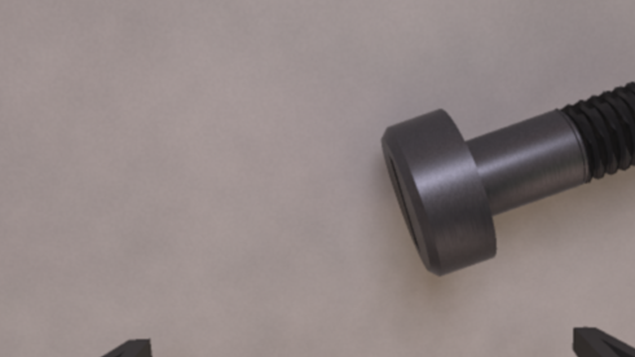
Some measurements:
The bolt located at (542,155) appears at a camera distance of 14.4 centimetres.
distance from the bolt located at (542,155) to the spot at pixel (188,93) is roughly 8.4 centimetres
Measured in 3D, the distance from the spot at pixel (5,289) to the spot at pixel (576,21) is 16.3 centimetres.
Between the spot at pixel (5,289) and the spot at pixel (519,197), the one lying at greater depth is the spot at pixel (5,289).
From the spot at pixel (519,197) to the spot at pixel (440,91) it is 3.5 centimetres.
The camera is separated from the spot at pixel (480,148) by 14.7 centimetres.
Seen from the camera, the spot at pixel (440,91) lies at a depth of 16.4 centimetres.
